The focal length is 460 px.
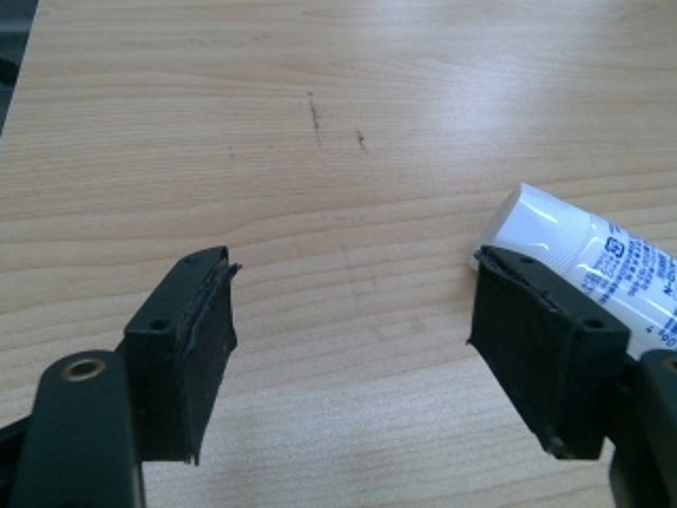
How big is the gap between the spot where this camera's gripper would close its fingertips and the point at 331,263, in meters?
0.073

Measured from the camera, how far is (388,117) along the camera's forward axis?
0.242m

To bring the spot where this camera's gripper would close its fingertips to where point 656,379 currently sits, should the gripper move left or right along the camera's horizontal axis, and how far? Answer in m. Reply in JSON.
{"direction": "right", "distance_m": 0.041}

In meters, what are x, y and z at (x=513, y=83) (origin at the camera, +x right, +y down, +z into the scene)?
(0.100, -0.098, 0.270)

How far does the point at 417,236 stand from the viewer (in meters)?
0.200

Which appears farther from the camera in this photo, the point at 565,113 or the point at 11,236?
the point at 565,113

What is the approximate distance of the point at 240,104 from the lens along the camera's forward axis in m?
0.236

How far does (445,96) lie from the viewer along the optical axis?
25.7cm

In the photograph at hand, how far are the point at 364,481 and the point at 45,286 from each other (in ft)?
0.443

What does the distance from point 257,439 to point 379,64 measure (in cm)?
21.5

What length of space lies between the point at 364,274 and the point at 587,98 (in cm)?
18.2

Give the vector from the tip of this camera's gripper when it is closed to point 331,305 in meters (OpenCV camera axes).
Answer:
(-0.005, 0.012, 0.062)

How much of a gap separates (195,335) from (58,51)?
0.252 m

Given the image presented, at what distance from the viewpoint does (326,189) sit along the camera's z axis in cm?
20.9

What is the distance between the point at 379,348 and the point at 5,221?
0.529 feet

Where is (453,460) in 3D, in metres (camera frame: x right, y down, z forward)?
(0.037, 0.066, 0.150)

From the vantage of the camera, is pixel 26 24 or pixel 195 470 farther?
pixel 26 24

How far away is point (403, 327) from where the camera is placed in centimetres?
17.4

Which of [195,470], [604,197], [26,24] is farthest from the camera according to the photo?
[26,24]

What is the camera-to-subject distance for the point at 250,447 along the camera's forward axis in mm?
144

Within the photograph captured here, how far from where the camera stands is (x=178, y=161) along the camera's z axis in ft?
0.687

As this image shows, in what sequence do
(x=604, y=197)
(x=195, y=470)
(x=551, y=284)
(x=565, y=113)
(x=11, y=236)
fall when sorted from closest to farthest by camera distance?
(x=551, y=284) < (x=195, y=470) < (x=11, y=236) < (x=604, y=197) < (x=565, y=113)

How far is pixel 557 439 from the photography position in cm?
7.8

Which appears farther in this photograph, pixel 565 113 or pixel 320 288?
pixel 565 113

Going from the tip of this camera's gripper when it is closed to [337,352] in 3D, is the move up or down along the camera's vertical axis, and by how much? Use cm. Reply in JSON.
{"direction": "down", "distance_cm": 2.8}

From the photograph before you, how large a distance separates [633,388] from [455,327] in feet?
0.354

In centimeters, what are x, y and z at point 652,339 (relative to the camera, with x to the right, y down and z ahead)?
(10.0, 2.8, 15.3)
